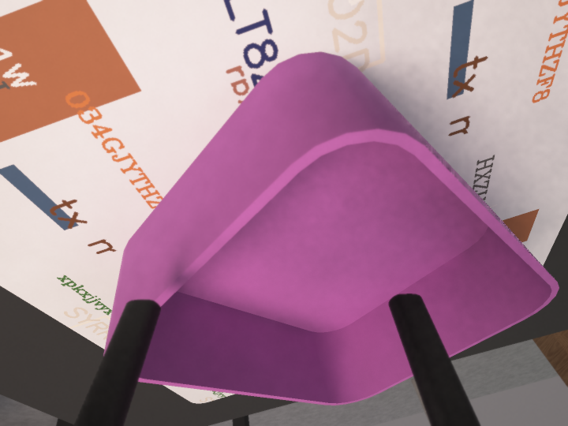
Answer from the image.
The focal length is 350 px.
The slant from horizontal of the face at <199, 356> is 90 degrees.
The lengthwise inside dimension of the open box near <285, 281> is 23.1 cm.
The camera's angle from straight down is 45 degrees.
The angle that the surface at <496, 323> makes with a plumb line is 0 degrees.
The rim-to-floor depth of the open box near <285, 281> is 6.8 cm.
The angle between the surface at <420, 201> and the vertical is 90 degrees.
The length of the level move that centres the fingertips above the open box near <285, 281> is 9.9 cm.
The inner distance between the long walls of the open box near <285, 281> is 19.6 cm.
